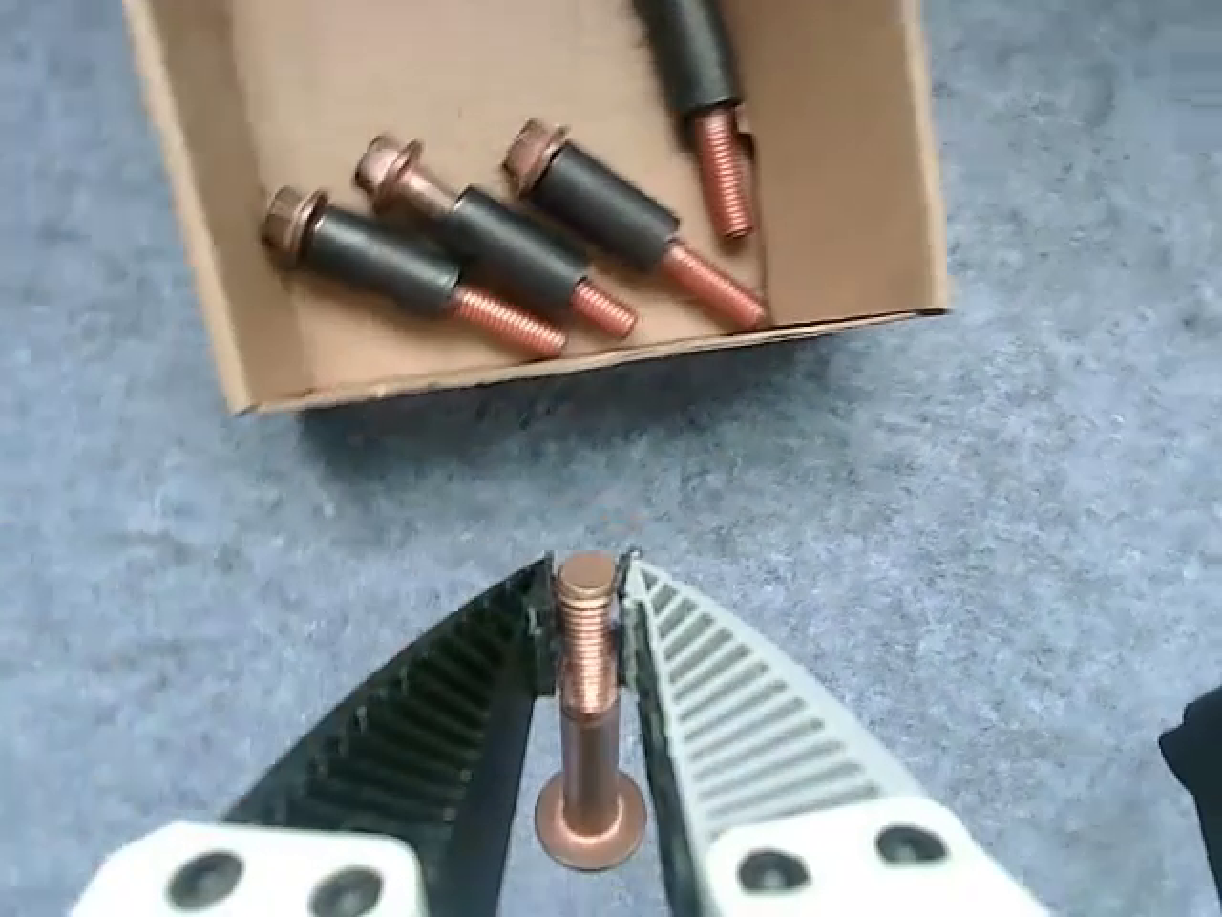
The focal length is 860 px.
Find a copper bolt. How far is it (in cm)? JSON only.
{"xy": [715, 128], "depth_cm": 21.4}
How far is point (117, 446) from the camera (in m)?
0.217
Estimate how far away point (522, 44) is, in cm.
21.6
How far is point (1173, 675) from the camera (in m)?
0.265
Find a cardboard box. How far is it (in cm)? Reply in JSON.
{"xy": [270, 94], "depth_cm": 21.0}
